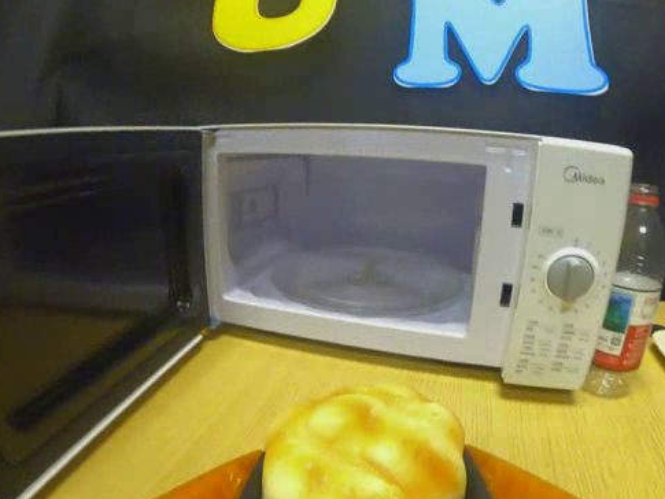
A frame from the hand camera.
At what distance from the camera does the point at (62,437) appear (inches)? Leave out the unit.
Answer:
10.2
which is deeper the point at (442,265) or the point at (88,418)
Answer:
point at (442,265)
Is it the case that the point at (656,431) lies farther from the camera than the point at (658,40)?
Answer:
No.
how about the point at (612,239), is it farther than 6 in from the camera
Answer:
Yes.
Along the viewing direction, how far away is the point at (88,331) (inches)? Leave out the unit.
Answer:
12.0
